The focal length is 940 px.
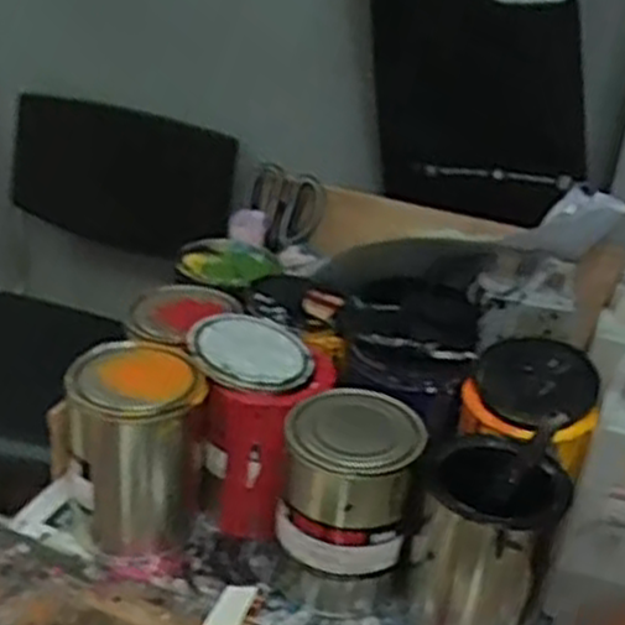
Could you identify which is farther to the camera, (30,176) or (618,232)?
(30,176)

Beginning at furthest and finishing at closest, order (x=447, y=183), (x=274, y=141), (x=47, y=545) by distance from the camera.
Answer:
(x=274, y=141), (x=447, y=183), (x=47, y=545)

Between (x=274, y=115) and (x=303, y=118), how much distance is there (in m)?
0.050

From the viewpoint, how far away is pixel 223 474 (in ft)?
2.548

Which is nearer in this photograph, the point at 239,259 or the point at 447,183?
the point at 239,259

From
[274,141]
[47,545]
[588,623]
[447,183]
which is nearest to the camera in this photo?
[588,623]

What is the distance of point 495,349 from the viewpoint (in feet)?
2.693

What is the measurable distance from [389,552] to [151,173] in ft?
2.266

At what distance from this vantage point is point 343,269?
2.966 ft

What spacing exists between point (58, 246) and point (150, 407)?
2.097 feet

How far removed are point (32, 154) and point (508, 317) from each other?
0.700m

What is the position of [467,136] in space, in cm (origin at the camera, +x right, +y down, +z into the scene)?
(16.6, -18.9, 101.1)

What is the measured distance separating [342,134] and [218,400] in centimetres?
47.8

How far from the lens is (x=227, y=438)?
2.490ft

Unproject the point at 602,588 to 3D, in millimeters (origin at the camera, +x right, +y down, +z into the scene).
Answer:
(222, 211, 708)

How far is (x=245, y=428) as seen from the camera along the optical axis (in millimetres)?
750

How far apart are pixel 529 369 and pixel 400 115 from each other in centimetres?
38.1

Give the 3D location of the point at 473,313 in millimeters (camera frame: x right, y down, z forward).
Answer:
(144, 1, 837)

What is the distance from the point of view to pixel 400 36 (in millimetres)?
978

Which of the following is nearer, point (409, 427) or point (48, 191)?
point (409, 427)

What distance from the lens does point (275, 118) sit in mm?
1174

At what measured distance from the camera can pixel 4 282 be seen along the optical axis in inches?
52.87

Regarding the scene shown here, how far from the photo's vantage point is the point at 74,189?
123.5 centimetres
